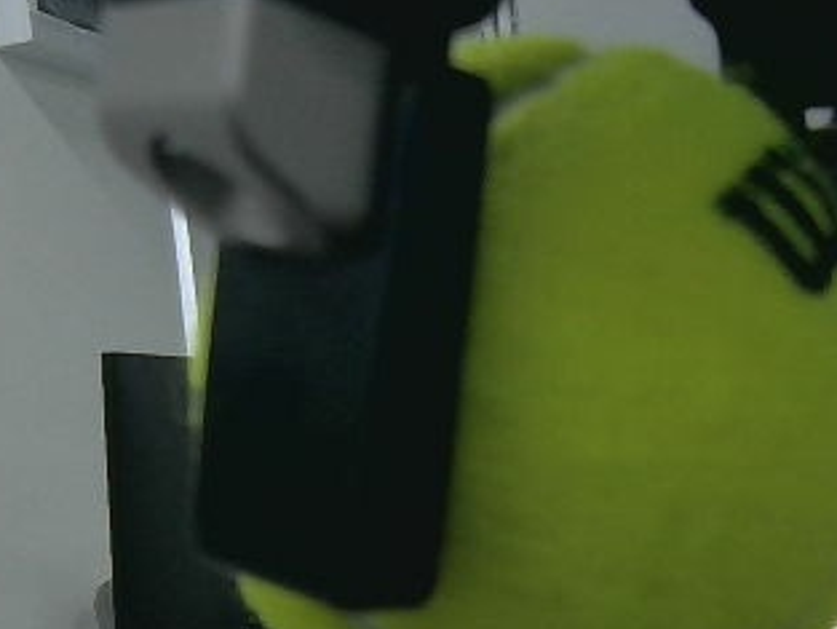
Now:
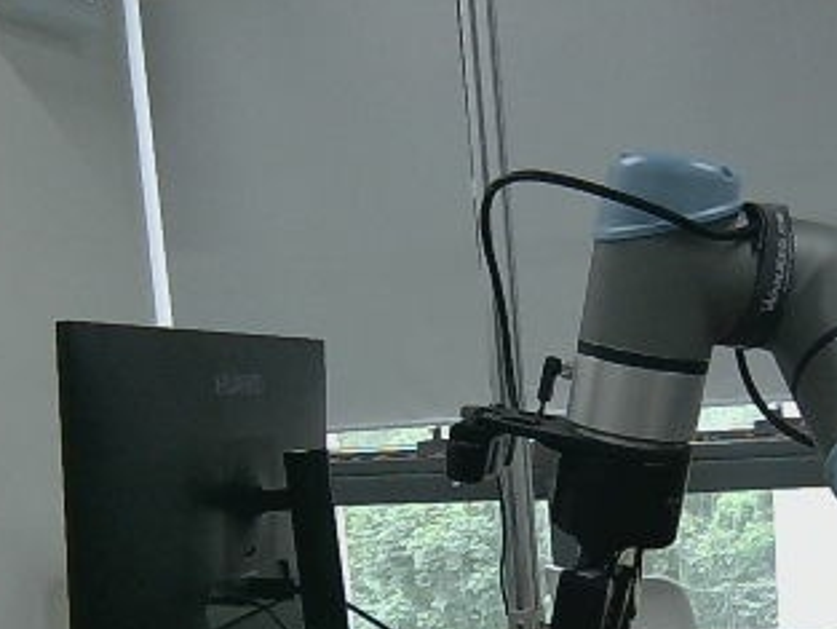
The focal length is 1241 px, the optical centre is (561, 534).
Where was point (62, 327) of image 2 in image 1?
[107, 359]
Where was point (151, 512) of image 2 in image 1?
[191, 539]
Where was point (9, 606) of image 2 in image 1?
out of view
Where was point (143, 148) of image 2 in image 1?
hidden
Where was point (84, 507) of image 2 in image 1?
[128, 534]
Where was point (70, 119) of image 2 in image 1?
[97, 158]
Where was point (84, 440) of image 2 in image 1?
[128, 468]
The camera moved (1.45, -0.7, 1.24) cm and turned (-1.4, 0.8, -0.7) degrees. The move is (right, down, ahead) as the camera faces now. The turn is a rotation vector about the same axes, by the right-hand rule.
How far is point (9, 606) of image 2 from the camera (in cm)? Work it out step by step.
Same point in image 1: out of view, so can't triangulate
Depth ≈ 225.0 cm
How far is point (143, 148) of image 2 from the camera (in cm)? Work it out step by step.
Same point in image 1: hidden, so can't triangulate
Depth ≈ 268.3 cm
